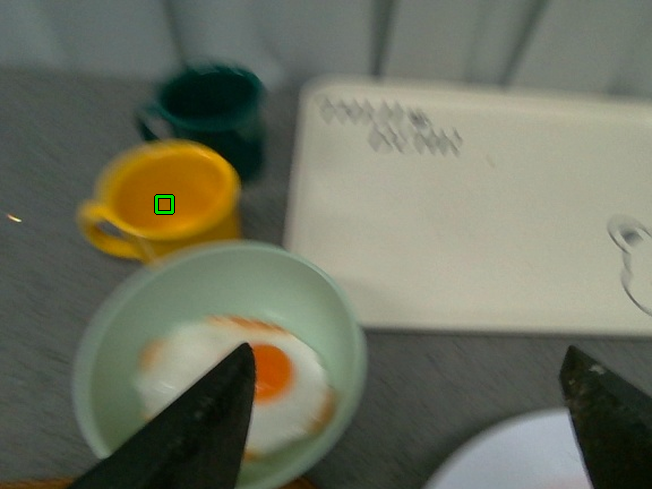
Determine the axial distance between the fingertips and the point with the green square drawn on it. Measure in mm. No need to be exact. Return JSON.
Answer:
{"value_mm": 202}
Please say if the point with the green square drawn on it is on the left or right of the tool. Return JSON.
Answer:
{"value": "left"}
